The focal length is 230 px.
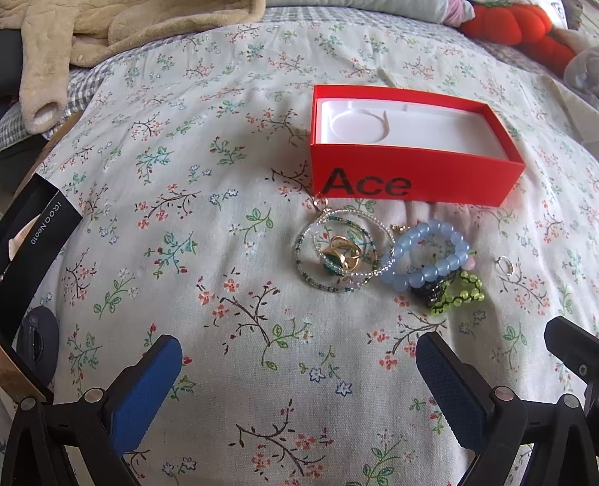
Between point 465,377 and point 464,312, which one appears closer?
point 465,377

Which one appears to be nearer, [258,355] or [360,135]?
[258,355]

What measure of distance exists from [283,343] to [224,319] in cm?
4.2

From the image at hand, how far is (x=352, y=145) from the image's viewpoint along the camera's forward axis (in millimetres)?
176

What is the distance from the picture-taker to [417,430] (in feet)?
0.417

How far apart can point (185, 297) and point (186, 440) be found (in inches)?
3.84

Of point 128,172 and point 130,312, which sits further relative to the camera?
point 128,172

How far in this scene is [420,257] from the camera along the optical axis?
19.4cm

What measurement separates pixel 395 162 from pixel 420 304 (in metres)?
0.103

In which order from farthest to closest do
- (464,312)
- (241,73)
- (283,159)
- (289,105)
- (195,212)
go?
(241,73), (289,105), (283,159), (195,212), (464,312)

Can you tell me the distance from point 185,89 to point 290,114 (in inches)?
8.04

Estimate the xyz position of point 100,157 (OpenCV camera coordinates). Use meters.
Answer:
(-0.255, -0.121, 0.267)

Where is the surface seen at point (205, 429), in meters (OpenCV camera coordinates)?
(-0.056, 0.106, 0.131)

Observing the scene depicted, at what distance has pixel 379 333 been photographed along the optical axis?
16.3 centimetres

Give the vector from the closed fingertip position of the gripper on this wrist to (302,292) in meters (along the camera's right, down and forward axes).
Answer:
(0.002, -0.007, 0.051)

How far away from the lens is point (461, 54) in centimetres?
35.5

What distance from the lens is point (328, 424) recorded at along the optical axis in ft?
0.444

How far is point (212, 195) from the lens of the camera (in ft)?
0.725

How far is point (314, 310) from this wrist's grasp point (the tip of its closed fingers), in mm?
45

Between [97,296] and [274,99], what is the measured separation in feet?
0.952

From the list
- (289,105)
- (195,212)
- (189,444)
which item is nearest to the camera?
(189,444)

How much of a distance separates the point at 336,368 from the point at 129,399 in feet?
0.393

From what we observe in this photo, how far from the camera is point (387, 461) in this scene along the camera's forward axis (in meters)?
0.119

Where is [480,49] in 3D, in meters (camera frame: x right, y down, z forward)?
(0.421, -0.470, 0.398)

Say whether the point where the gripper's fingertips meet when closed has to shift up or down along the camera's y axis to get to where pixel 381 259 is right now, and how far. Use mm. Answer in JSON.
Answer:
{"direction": "up", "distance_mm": 29}

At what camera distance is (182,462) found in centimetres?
11.8

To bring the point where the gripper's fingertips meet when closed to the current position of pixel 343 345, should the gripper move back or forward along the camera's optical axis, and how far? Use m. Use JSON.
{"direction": "forward", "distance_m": 0.030}
